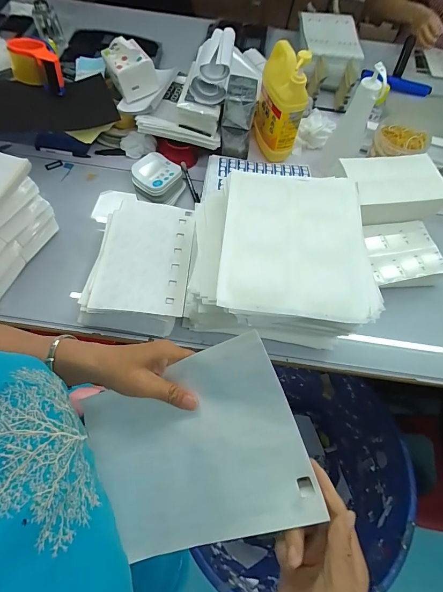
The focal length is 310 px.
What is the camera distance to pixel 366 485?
0.79 m

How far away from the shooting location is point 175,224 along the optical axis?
62.3 cm

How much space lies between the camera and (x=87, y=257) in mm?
663

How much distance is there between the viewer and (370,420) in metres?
0.78

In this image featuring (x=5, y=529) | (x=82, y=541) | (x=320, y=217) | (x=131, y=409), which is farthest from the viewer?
(x=320, y=217)

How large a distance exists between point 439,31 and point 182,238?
1.10m

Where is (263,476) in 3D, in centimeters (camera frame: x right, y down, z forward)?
(3.9, 16.6, 28.4)

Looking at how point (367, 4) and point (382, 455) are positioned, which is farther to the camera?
point (367, 4)

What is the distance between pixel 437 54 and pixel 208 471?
4.616ft

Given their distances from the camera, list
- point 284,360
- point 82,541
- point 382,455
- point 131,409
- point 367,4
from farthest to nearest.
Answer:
point 367,4 > point 382,455 > point 284,360 > point 131,409 > point 82,541

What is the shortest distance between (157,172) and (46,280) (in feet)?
1.08

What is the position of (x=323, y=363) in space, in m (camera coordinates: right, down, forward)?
(0.195, 0.128, 0.588)

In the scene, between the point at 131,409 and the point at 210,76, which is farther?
the point at 210,76

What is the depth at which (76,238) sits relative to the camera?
0.67 meters

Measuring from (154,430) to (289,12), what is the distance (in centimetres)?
237.9

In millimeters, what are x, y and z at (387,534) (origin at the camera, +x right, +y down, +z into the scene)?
(354, 509, 659)

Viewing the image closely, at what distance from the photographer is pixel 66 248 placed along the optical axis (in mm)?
659

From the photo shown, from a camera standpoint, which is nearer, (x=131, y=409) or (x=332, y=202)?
(x=131, y=409)

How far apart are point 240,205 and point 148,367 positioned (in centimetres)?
28.9

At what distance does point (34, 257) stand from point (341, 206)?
1.946 ft

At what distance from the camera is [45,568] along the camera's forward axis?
0.19 meters

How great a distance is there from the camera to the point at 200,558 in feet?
1.91

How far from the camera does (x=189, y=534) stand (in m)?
0.29
